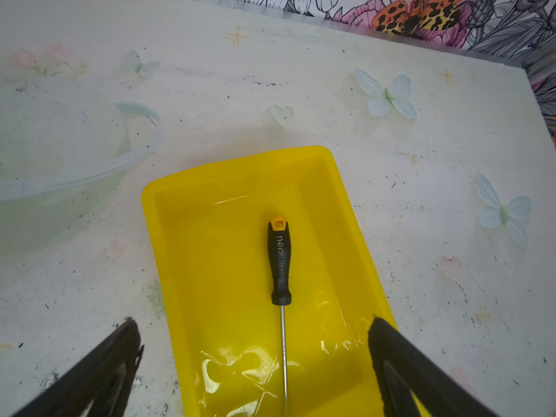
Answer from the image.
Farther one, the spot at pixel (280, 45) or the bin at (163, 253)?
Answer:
the spot at pixel (280, 45)
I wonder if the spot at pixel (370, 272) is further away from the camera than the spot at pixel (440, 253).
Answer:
no
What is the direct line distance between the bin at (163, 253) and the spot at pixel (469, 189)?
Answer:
17.3 in
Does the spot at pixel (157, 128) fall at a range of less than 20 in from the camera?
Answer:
yes
